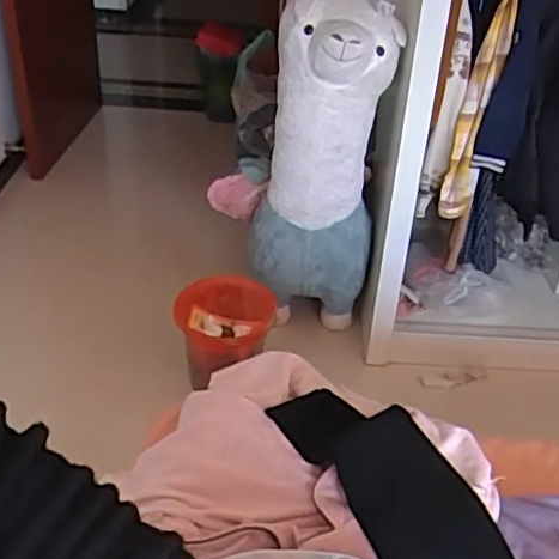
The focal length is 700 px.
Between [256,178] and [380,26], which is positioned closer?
[380,26]

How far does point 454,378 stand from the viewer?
6.806 feet

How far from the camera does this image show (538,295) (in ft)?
6.944

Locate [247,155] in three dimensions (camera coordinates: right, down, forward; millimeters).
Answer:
(-92, -358, 2002)

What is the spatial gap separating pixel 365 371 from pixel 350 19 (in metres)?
1.063

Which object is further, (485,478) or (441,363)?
(441,363)

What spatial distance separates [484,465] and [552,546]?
132 millimetres

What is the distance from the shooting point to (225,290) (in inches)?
74.16

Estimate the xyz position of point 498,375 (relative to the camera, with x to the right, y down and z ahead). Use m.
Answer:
(0.668, 0.291, 2.132)

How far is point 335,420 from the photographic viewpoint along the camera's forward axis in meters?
0.984

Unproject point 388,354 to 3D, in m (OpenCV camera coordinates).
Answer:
(0.326, 0.224, 2.099)

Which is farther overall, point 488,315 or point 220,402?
point 488,315

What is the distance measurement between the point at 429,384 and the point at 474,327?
233 millimetres

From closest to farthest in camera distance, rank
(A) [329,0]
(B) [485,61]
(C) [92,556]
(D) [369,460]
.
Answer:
(C) [92,556] → (D) [369,460] → (A) [329,0] → (B) [485,61]

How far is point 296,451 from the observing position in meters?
0.953

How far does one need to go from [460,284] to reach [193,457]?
1.230 m

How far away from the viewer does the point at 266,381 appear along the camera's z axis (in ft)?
3.549

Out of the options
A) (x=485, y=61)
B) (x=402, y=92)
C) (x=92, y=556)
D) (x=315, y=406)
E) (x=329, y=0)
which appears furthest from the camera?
(x=402, y=92)

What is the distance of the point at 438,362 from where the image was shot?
2087 millimetres

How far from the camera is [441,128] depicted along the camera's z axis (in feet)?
5.872

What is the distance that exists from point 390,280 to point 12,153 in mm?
1491

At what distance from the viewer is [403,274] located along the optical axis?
2151 millimetres

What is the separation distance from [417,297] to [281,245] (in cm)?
48.4
